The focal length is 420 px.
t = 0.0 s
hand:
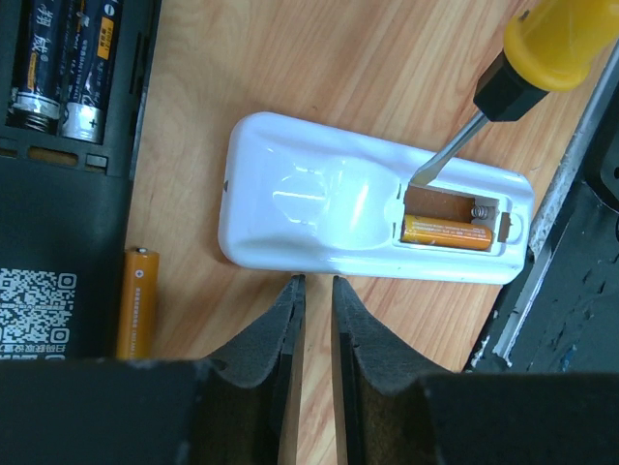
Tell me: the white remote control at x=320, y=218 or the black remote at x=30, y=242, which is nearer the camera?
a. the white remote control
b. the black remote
b. the black remote
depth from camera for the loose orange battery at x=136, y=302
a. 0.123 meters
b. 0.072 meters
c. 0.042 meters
a. 0.123 meters
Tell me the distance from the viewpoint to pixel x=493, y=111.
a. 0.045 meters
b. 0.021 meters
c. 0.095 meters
c. 0.095 meters
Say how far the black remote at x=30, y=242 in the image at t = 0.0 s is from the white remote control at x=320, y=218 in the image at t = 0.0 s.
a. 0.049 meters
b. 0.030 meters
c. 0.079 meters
c. 0.079 meters
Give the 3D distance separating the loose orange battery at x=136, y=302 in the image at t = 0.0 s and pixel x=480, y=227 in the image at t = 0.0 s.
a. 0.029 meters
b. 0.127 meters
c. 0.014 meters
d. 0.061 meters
b. 0.127 meters
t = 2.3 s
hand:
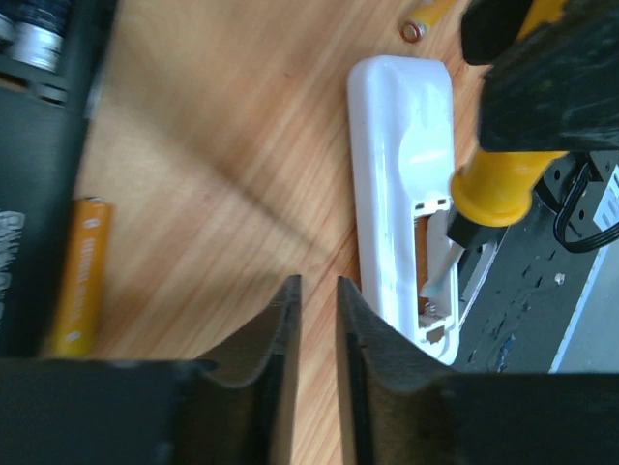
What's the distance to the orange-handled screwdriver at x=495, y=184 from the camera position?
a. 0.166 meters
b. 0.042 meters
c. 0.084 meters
c. 0.084 meters
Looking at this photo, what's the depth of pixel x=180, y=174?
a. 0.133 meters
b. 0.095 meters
a. 0.133 meters
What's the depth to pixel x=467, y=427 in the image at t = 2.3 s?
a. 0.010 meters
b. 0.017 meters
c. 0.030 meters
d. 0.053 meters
c. 0.030 meters
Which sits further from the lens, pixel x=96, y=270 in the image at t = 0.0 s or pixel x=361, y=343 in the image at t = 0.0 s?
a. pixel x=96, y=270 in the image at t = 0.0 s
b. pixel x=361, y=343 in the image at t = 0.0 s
a. pixel x=96, y=270 in the image at t = 0.0 s
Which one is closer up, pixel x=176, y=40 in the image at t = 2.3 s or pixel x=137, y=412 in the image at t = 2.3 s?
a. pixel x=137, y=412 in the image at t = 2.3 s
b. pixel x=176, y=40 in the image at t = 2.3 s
a. pixel x=137, y=412 in the image at t = 2.3 s
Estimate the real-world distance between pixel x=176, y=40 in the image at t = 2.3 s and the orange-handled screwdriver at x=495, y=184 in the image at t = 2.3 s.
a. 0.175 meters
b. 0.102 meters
b. 0.102 meters
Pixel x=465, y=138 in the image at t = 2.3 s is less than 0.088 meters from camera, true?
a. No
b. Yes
a. No
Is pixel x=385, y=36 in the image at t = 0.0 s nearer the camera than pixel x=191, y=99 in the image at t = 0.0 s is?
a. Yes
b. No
b. No
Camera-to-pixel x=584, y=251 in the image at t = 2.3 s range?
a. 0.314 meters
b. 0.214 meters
b. 0.214 meters
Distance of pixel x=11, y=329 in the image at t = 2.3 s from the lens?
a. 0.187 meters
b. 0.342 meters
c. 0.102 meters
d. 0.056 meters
c. 0.102 meters
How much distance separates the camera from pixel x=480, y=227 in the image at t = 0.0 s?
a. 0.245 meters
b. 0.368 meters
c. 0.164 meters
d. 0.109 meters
c. 0.164 meters
